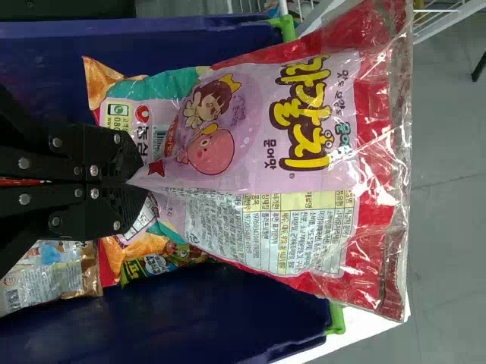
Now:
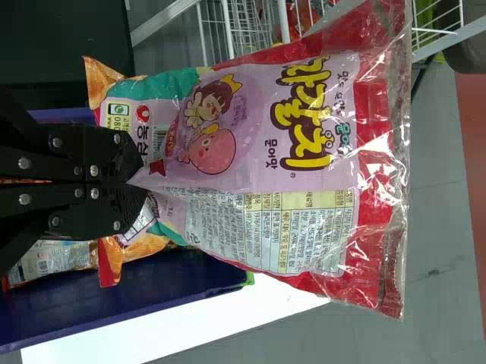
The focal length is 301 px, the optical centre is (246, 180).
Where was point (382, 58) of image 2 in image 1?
moved
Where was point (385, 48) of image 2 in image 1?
moved
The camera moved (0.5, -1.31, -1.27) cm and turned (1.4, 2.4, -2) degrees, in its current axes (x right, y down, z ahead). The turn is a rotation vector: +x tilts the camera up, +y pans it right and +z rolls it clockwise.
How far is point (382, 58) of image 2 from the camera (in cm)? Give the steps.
In image 1: it moved, so can't triangulate
Estimated depth ≈ 14.5 cm
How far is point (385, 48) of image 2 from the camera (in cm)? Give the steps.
In image 1: it moved, so can't triangulate
Estimated depth ≈ 14.6 cm
